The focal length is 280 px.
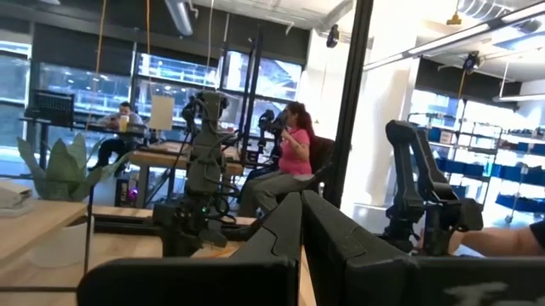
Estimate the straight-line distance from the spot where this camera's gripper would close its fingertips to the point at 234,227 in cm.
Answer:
71.0

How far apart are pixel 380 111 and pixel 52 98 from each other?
4387 mm

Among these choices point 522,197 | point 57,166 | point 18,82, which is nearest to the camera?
point 57,166

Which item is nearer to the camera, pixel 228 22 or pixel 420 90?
pixel 228 22

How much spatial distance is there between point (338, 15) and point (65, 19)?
137.87 inches

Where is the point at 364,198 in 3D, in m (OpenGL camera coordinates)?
(1.336, -0.634, -4.107)

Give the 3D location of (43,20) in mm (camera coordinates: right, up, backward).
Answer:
(-2903, 1693, -3411)

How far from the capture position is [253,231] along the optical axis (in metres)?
0.780

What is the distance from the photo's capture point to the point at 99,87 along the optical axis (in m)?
3.526

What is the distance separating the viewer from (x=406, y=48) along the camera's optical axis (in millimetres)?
3688

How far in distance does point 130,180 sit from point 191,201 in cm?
205.4

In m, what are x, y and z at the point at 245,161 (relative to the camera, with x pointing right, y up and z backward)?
(-0.253, -0.050, -2.361)

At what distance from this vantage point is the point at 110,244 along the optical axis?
2.022 feet

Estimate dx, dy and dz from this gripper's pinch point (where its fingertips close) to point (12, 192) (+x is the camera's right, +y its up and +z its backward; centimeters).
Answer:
(-35.1, -2.8, -24.5)

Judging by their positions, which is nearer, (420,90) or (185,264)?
(185,264)

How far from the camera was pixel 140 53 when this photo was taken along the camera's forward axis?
3.627 m

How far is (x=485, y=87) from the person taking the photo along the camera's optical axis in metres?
4.536

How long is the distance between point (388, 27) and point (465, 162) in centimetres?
249.2

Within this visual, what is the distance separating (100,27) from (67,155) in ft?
13.016

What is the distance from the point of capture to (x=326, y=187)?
801mm

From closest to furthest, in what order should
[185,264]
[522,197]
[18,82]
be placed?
[185,264]
[18,82]
[522,197]

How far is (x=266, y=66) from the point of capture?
4.280m

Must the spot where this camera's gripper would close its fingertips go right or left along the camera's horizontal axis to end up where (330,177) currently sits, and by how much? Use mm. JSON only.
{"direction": "right", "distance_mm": 148}

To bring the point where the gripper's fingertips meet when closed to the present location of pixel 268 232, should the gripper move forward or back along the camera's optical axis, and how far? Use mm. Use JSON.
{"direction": "back", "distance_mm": 39}

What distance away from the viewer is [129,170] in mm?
2303

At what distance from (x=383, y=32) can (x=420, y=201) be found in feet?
11.560

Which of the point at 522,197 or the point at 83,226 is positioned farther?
the point at 522,197
